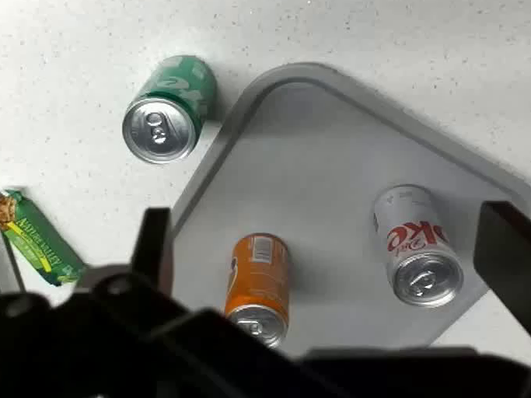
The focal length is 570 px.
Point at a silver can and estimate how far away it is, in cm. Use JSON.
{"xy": [413, 239], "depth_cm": 46.3}
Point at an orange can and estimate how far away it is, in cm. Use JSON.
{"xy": [260, 271], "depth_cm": 52.7}
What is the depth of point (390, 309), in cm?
59.5
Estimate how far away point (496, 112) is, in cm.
48.4
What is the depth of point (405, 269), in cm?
45.2
